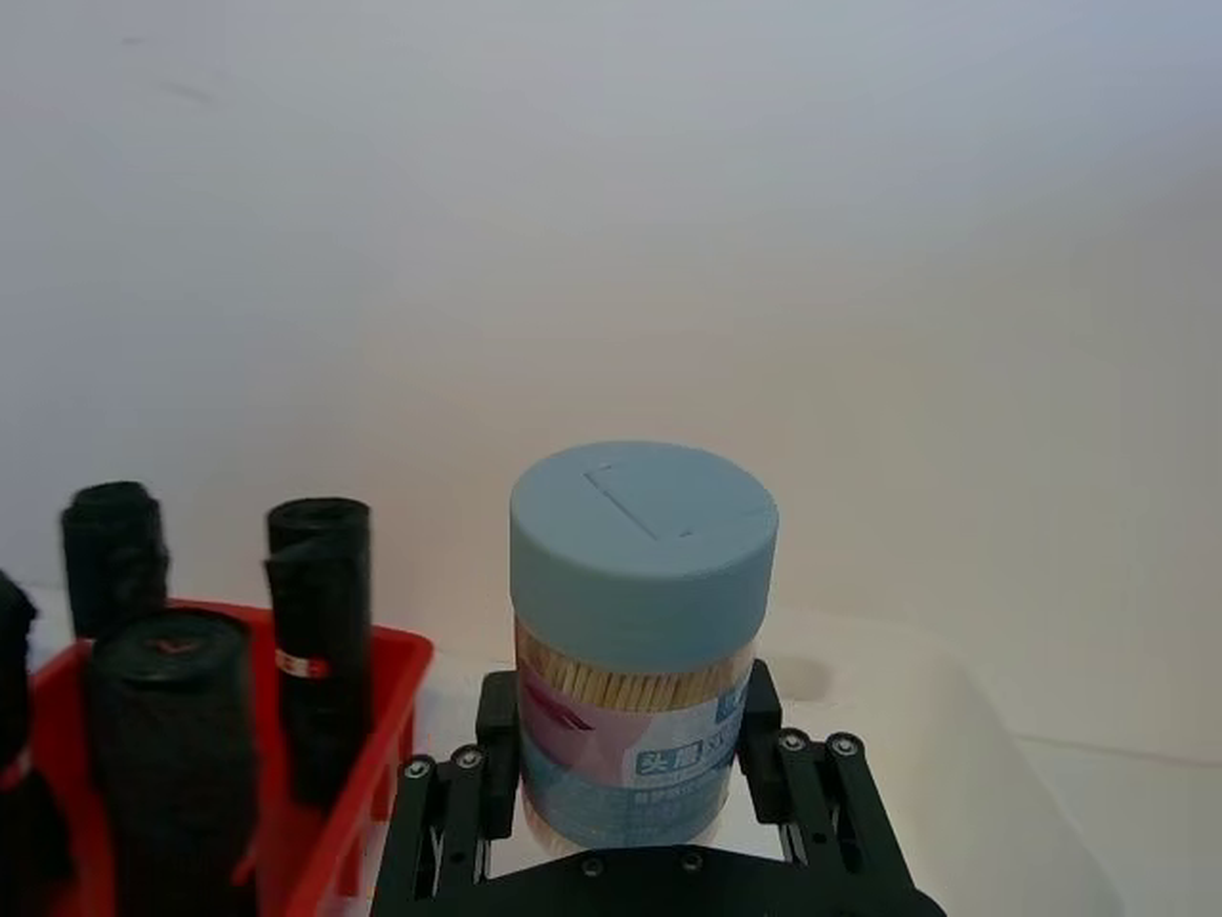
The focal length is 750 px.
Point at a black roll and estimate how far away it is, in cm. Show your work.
Pixel: (316, 535)
Edges: (278, 652), (370, 651)
Apparent size = √((370 - 278)² + (652 - 651)²) = 92 px
Actual size ≈ 4.2 cm
Distance = focal length × actual size / apparent size = 750 × 4.2 / 92 = 34.2 cm
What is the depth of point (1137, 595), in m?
0.494
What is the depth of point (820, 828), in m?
0.121
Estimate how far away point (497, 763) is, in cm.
14.2
